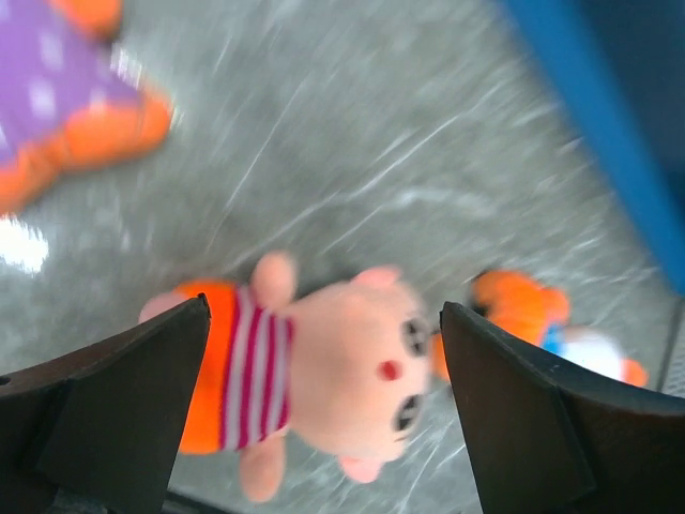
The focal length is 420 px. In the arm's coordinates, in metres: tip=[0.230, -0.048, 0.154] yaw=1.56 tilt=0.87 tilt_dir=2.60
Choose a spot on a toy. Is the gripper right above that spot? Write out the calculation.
Toy: at (329, 366)
Spot straight below the gripper: (222, 257)
Offset right in the image ≈ 0.031 m
Offset up in the image ≈ -0.049 m
Image right, in the arm's axes = (cos(yaw), sin(yaw)) = (cos(1.56), sin(1.56)) = (0.011, 1.000)
Image up, in the arm's axes = (-sin(yaw), cos(yaw)) = (-1.000, 0.011)
Move = offset right × image right + offset up × image up = 0.031 × (0.011, 1.000) + (-0.049) × (-1.000, 0.011) = (0.049, 0.030) m
New position = tip + move = (0.230, -0.048) + (0.049, 0.030) = (0.279, -0.018) m
Distance to move = √(0.049² + 0.030²) = 0.057 m
Lined up (within 0.02 m)? 0.057 ≥ 0.02, so no
